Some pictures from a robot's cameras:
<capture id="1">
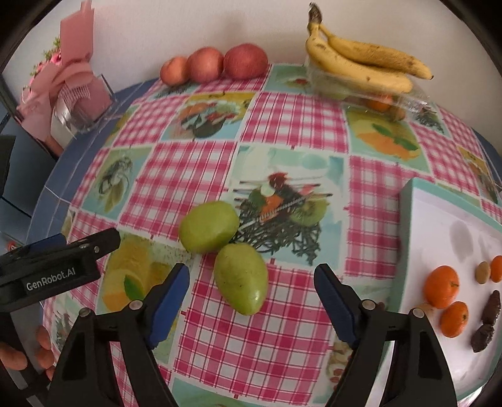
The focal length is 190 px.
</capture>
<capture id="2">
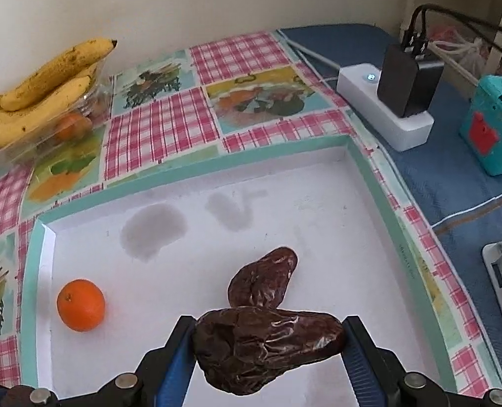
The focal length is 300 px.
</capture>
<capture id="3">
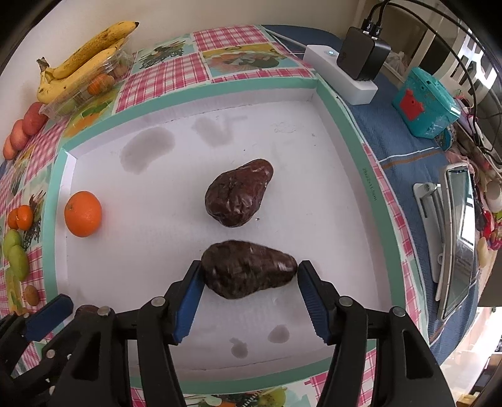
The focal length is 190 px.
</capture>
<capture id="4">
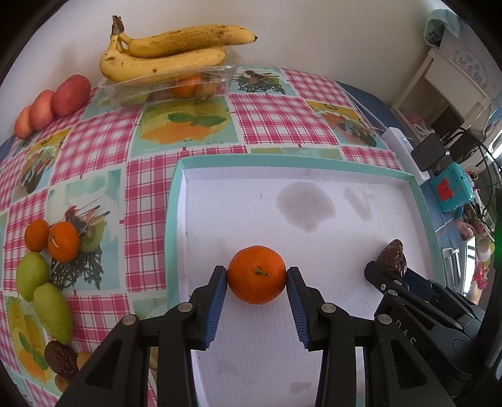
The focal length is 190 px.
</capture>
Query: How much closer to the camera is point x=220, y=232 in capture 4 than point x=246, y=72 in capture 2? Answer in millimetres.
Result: 219 mm
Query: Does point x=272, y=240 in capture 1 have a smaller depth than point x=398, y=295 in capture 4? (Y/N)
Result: N
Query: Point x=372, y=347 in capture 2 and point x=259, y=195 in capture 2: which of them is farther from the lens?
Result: point x=259, y=195 in capture 2
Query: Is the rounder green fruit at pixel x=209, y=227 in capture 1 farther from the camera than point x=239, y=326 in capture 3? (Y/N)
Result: Y
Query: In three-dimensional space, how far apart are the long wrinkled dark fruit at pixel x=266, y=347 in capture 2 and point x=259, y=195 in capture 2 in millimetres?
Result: 165 mm
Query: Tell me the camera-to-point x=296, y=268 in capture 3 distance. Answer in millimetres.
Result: 116 mm
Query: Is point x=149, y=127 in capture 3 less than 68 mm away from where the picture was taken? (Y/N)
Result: N
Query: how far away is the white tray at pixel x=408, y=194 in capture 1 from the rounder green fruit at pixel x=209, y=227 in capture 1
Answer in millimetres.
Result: 176 mm
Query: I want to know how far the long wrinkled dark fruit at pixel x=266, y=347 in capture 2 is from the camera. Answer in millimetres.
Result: 93 mm
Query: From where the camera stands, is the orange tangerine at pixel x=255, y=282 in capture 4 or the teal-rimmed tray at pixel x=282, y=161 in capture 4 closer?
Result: the orange tangerine
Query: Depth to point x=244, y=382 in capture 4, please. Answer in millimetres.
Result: 108 mm
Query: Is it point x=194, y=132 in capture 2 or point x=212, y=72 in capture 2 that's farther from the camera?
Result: point x=212, y=72 in capture 2
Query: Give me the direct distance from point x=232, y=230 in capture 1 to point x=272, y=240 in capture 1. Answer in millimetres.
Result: 37 mm
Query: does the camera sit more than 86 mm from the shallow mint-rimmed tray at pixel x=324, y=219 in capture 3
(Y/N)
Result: Y
